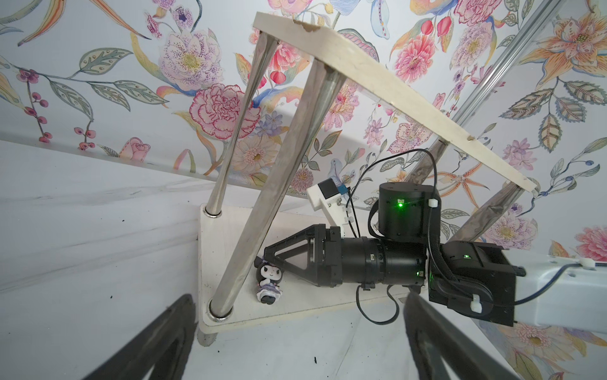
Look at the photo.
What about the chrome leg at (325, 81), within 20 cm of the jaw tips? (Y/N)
Y
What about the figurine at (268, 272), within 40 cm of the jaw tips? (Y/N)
Y
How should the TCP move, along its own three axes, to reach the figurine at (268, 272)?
left by 4.1 cm; down by 14.7 cm; forward by 15.3 cm
